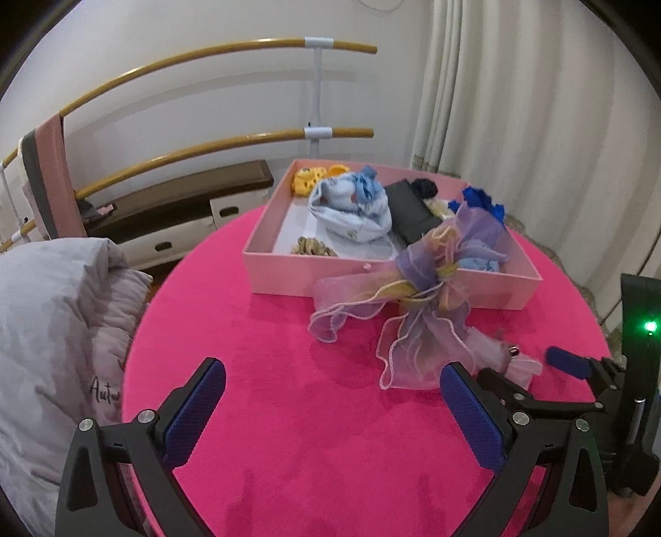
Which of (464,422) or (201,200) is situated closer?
(464,422)

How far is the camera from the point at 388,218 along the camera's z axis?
253 mm

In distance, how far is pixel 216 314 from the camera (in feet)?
0.747

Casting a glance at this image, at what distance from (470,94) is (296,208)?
124.5 centimetres

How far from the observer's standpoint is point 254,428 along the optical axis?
0.524ft

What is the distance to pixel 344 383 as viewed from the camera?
0.188 meters

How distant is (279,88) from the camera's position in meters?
1.010

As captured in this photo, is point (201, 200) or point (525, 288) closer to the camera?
point (525, 288)

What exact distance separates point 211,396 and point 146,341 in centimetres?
17.5

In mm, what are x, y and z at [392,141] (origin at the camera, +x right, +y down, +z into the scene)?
(381, -967, 1465)

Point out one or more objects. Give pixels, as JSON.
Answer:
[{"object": "grey quilt", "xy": [50, 321]}, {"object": "whitish-blue garment", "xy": [351, 211]}]

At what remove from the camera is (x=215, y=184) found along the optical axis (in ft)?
3.502

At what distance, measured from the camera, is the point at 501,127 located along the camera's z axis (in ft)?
2.739

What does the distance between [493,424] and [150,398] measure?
9.23 inches

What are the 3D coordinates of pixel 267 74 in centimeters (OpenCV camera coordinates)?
(-33.4, -107.9, 92.9)

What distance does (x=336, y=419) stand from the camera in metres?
0.168

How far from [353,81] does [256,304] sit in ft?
4.811

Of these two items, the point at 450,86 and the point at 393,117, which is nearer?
the point at 450,86
